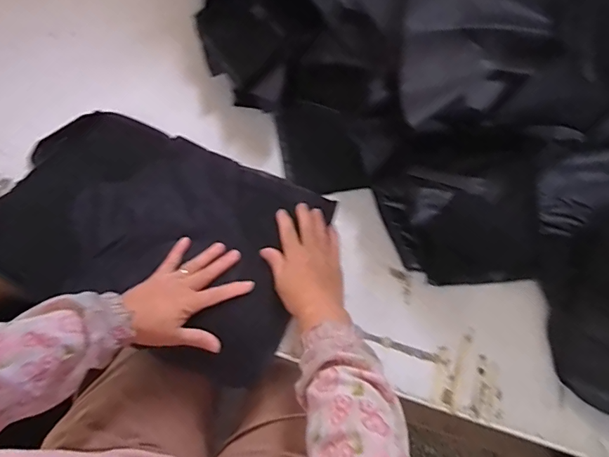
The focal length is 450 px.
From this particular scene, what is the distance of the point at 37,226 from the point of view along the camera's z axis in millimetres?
622

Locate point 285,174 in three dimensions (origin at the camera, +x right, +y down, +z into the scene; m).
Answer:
(-0.028, -0.078, 0.653)

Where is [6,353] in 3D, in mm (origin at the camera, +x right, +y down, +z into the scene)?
(-274, 115, 412)

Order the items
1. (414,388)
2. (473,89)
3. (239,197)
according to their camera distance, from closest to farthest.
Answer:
(473,89)
(414,388)
(239,197)

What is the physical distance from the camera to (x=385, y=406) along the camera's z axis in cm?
40.4

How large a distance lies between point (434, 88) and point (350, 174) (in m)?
0.19

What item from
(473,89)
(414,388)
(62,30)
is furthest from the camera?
(62,30)

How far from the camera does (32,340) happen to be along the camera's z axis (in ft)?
1.41

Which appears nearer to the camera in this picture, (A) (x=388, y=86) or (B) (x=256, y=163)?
(A) (x=388, y=86)

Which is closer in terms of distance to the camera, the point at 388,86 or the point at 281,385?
the point at 388,86

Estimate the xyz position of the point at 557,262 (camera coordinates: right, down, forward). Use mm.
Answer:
(330, 44, 584)

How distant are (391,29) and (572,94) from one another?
0.660ft

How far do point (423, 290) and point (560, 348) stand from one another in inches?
6.95

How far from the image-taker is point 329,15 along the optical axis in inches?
22.39

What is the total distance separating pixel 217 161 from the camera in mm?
641

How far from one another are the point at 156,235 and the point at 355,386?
12.96 inches

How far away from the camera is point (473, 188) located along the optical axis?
476 millimetres

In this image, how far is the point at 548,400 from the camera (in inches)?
21.45

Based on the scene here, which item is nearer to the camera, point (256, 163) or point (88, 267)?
point (88, 267)

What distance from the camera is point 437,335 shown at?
568 mm

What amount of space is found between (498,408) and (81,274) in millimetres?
538

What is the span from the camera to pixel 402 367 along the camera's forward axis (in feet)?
1.80

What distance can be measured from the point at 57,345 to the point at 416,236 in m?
0.44
